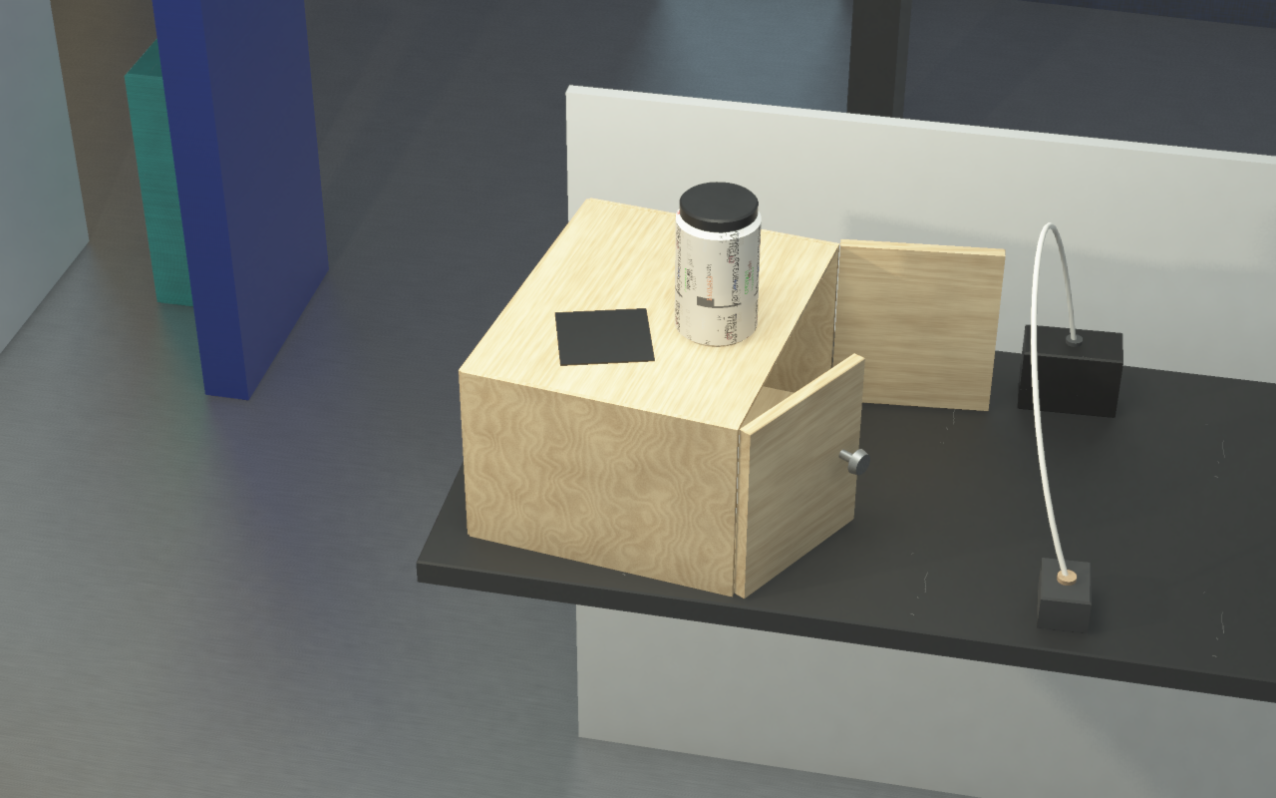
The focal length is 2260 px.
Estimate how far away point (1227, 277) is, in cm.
279.8
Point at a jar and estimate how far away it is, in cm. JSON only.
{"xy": [717, 263], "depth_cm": 225.3}
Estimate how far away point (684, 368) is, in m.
2.29
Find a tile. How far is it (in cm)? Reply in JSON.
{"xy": [604, 337], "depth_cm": 232.8}
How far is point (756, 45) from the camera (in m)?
5.42
